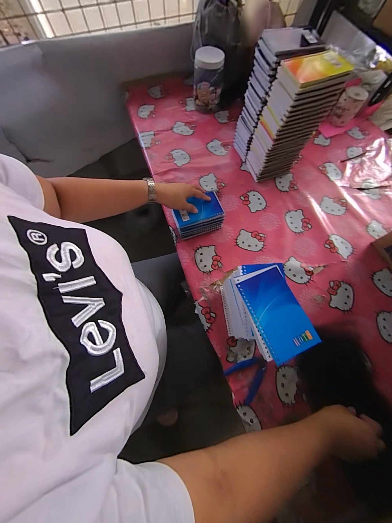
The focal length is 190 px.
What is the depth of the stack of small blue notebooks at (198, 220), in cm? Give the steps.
Opposite edges: (175, 223), (222, 207)
Real span ≈ 14.4 cm
Span in the image = sqrt((222 - 175)^2 + (223 - 207)^2) = 50 px
Distance = focal length * real span / span in the image = 190 * 14.4 / 50 = 54.7 cm
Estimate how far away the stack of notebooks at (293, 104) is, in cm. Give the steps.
Opposite edges: (320, 40), (248, 170)
Real span ≈ 43.2 cm
Span in the image = sqrt((320 - 248)^2 + (170 - 40)^2) = 149 px
Distance = focal length * real span / span in the image = 190 * 43.2 / 149 = 55.1 cm
